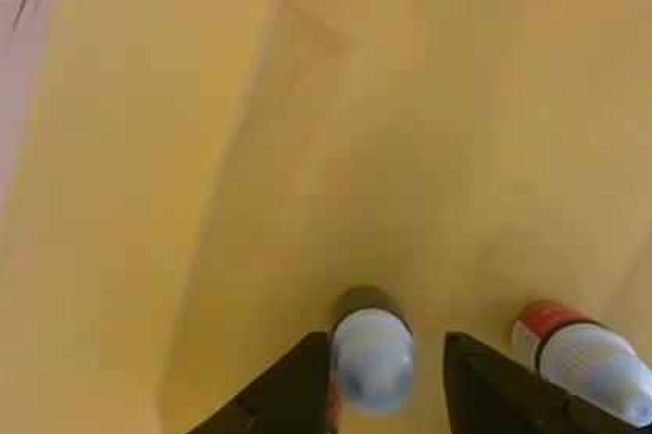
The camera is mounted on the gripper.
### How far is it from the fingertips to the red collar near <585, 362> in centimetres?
3.7 centimetres away.

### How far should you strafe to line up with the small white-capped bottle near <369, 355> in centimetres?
It comes to 0.7 centimetres left.

